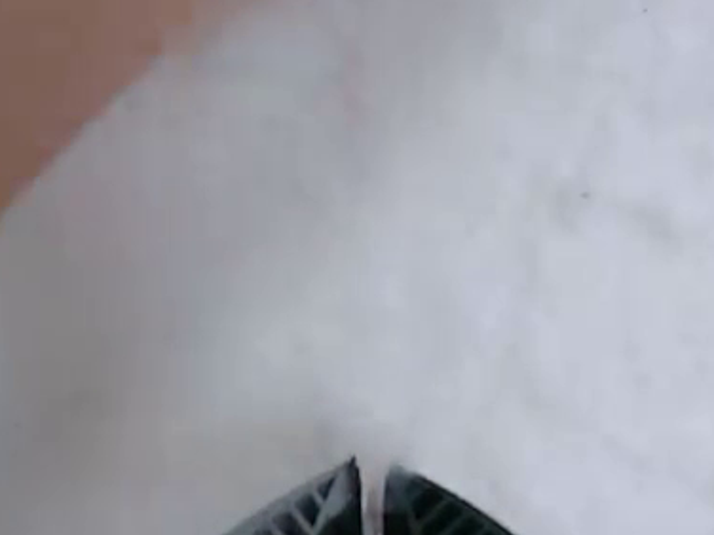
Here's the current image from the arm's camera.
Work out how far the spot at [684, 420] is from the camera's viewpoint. 15.3 centimeters
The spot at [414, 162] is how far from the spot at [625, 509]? 7.9 centimeters
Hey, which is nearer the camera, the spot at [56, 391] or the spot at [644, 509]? The spot at [644, 509]
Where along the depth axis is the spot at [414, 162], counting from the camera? 17.9 centimeters
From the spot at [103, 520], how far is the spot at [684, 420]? 11.1 centimeters
